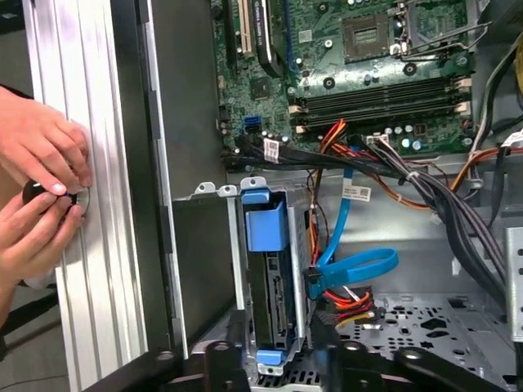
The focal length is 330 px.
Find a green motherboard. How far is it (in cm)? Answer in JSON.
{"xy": [382, 65], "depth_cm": 30.9}
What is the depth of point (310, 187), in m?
0.29
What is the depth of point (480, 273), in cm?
19.9
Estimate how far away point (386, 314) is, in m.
0.31
